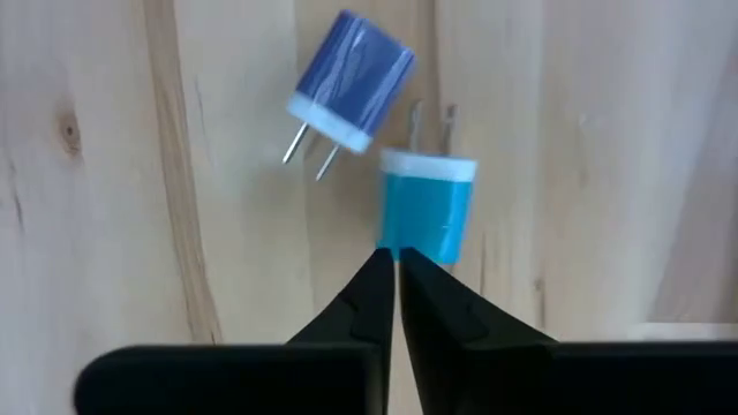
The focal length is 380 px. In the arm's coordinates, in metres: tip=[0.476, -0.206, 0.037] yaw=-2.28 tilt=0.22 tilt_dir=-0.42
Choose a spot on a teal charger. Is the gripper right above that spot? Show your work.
Teal charger: at (429, 210)
Going straight down, the gripper lands at: (400, 234)
Offset right in the picture ~ 0.010 m
Offset up in the picture ~ 0.015 m
Picture right, in the arm's axes = (cos(yaw), sin(yaw)) = (cos(-2.28), sin(-2.28)) = (-0.651, -0.759)
Picture up, in the arm's axes = (-sin(yaw), cos(yaw)) = (0.759, -0.651)
Move = offset right * picture right + offset up * picture up = 0.010 * (-0.651, -0.759) + 0.015 * (0.759, -0.651) = (0.005, -0.017) m
Goal = tip + move = (0.476, -0.206) + (0.005, -0.017) = (0.481, -0.223) m
Distance to move = sqrt(0.005**2 + (-0.017)**2) = 0.018 m
Lined up (within 0.02 m)? 0.018 < 0.02, so yes
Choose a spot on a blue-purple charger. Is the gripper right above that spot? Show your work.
Blue-purple charger: at (349, 84)
Going straight down, the gripper lands at: (400, 234)
Offset right in the picture ~ -0.016 m
Offset up in the picture ~ 0.054 m
Picture right, in the arm's axes = (cos(yaw), sin(yaw)) = (cos(-2.28), sin(-2.28)) = (-0.651, -0.759)
Picture up, in the arm's axes = (-sin(yaw), cos(yaw)) = (0.759, -0.651)
Move = offset right * picture right + offset up * picture up = -0.016 * (-0.651, -0.759) + 0.054 * (0.759, -0.651) = (0.051, -0.023) m
Goal = tip + move = (0.476, -0.206) + (0.051, -0.023) = (0.527, -0.229) m
Distance to move = sqrt(0.051**2 + (-0.023)**2) = 0.056 m
Lined up (within 0.02 m)? 0.056 >= 0.02, so no
